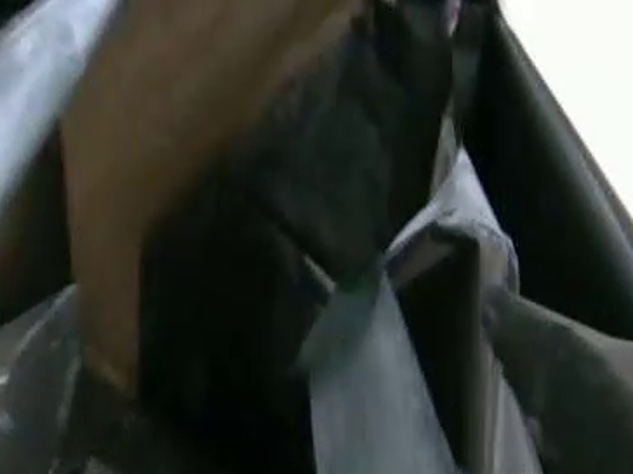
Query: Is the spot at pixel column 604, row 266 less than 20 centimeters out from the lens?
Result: no
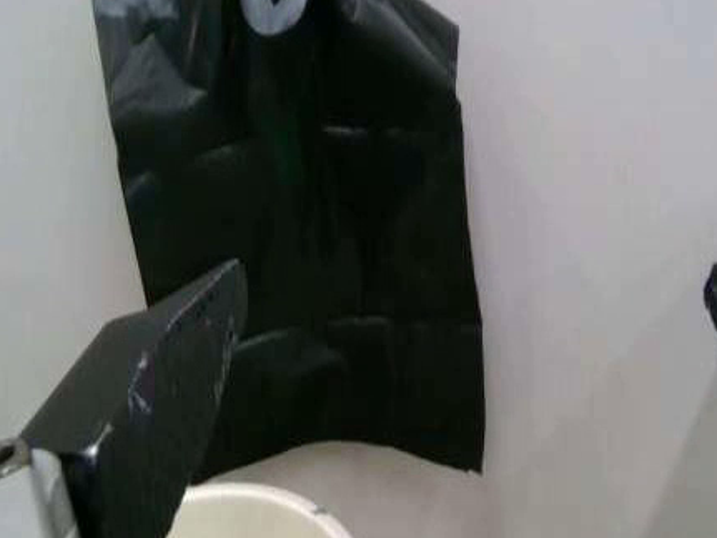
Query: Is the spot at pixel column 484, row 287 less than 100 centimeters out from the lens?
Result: yes
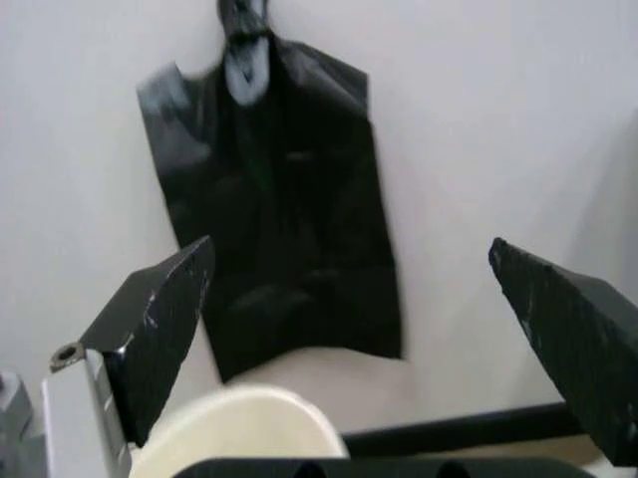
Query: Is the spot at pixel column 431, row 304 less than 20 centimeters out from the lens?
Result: no
